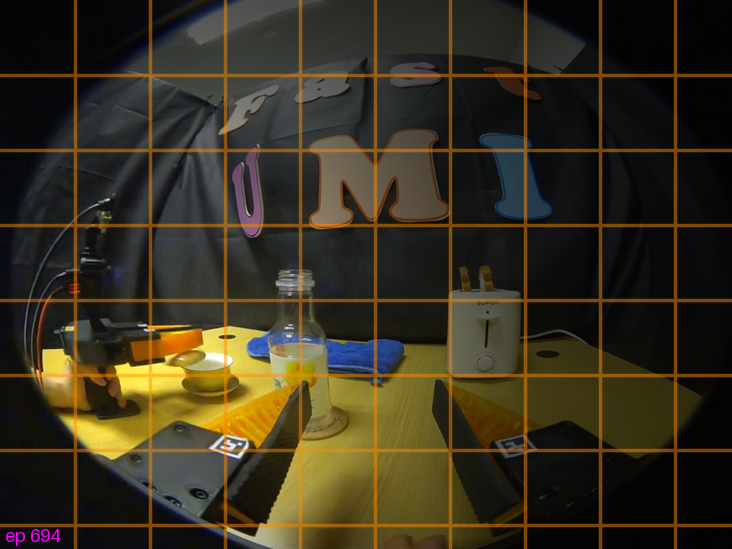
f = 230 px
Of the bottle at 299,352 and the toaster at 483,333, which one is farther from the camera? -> toaster
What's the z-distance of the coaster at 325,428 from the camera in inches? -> 7.8
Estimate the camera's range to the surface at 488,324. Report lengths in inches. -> 12.4
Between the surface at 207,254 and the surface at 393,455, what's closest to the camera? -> surface at 393,455
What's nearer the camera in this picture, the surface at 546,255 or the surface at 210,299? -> surface at 546,255
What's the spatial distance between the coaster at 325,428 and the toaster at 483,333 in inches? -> 10.9
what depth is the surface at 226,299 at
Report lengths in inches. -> 26.1
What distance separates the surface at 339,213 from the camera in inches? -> 23.2
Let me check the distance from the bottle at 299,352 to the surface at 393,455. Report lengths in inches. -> 6.0
